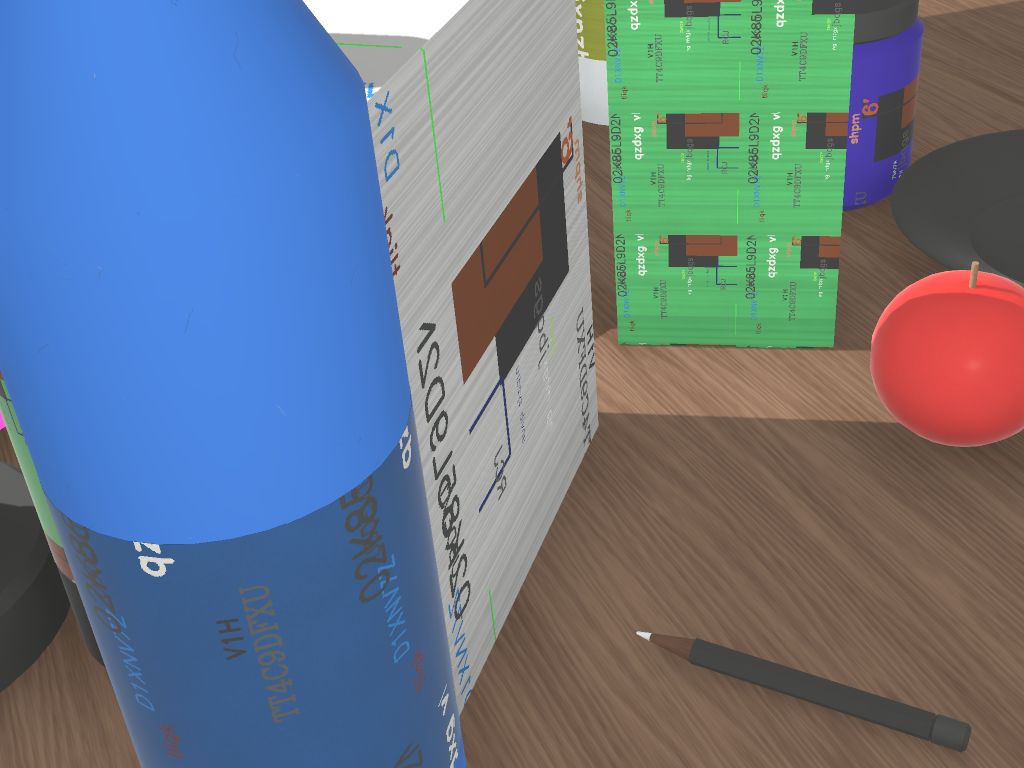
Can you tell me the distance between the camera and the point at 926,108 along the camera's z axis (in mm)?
792

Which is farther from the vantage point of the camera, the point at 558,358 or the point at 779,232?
the point at 779,232

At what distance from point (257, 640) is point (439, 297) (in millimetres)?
117

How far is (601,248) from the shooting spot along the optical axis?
2.263 ft

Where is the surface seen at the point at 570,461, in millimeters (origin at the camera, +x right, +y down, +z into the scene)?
(23, 30, 534)

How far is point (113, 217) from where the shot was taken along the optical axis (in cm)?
24.5

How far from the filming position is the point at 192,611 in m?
0.30

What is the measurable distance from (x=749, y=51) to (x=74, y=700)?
342mm

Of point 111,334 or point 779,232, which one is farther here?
point 779,232

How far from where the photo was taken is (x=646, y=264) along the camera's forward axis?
0.59 meters

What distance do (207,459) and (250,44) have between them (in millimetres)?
82

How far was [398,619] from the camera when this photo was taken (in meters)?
0.33

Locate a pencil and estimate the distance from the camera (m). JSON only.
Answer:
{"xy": [819, 691], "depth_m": 0.433}

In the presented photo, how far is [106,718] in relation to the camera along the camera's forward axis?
1.504ft

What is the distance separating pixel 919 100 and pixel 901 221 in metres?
0.19

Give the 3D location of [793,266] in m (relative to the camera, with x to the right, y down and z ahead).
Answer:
(0.119, -0.050, 0.579)

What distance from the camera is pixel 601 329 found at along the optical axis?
2.063ft

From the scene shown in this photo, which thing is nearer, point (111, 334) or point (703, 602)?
point (111, 334)
